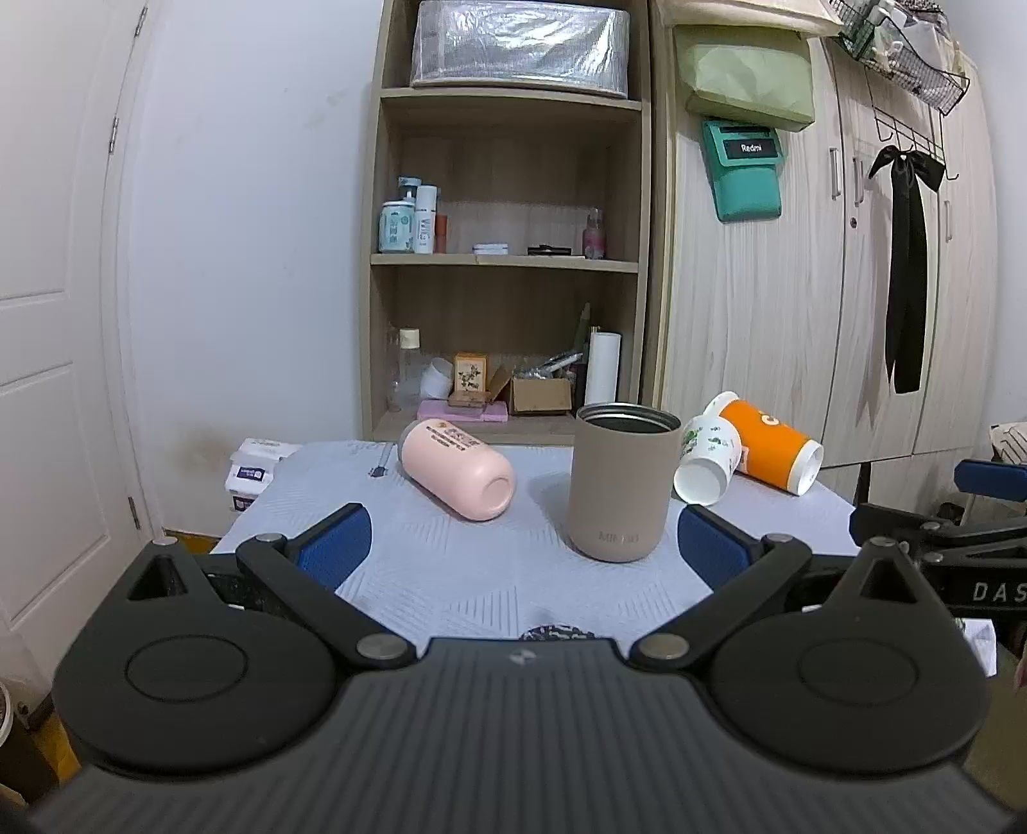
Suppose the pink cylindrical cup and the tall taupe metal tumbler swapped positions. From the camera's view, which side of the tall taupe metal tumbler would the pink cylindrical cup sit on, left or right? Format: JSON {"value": "right"}
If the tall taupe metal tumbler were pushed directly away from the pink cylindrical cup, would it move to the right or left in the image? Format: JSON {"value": "right"}
